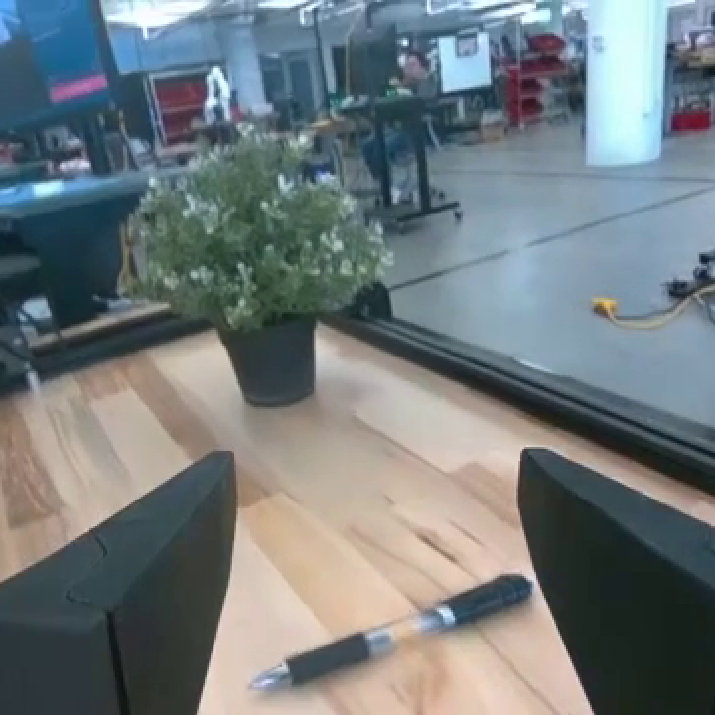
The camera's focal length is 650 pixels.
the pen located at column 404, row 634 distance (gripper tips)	8.7in
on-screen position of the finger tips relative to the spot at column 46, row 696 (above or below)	above
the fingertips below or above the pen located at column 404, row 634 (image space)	above
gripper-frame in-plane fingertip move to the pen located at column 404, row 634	1.2in to the right, 6.6in down
